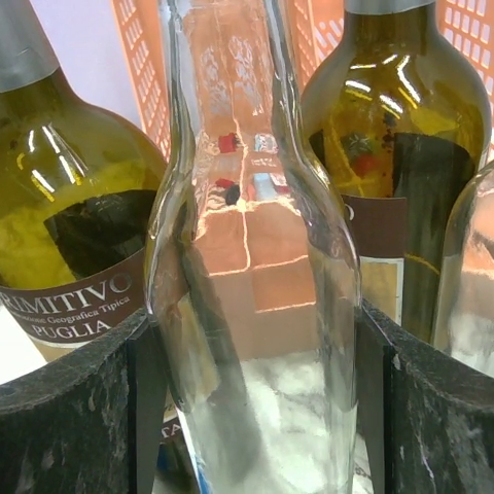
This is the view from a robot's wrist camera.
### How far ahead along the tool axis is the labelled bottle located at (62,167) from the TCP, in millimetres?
22

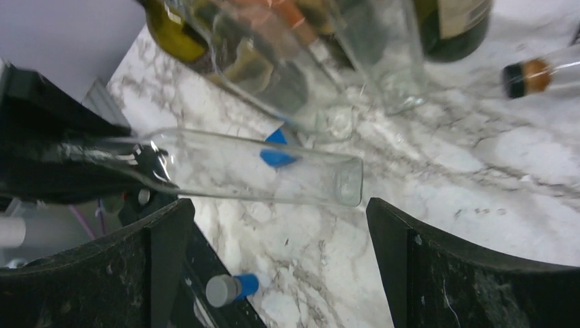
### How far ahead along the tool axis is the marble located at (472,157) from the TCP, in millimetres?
114

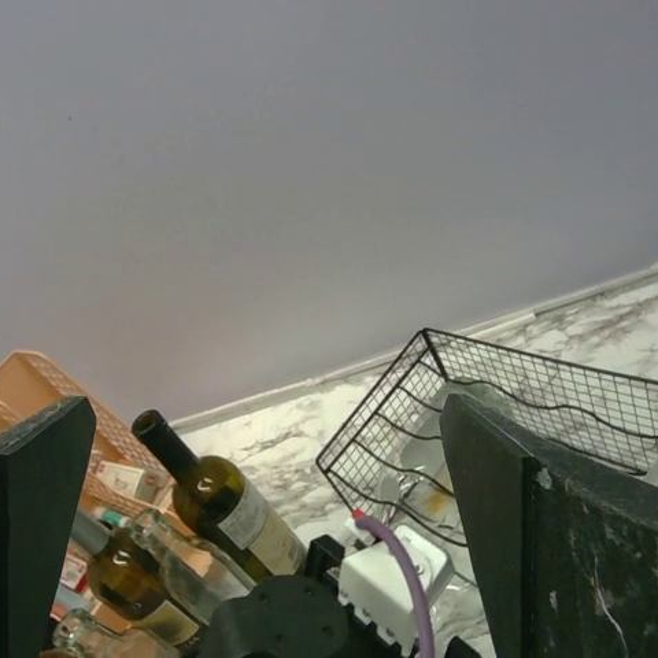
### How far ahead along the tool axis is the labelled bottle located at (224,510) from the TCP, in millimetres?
149

